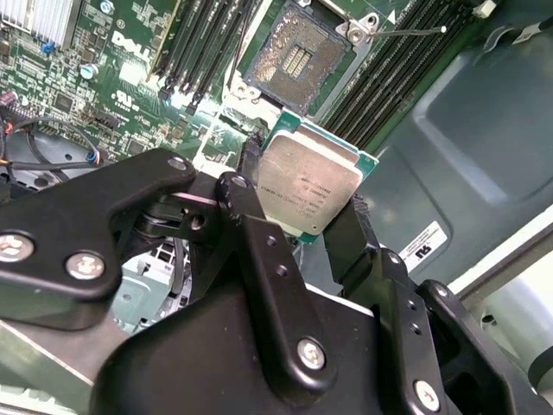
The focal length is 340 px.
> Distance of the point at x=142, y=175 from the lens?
Estimated at 3.6 inches.
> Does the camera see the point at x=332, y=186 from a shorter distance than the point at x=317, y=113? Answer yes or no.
Yes.
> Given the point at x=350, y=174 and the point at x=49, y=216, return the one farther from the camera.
Looks like the point at x=350, y=174.
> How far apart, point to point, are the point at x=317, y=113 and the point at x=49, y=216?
approx 8.4 inches
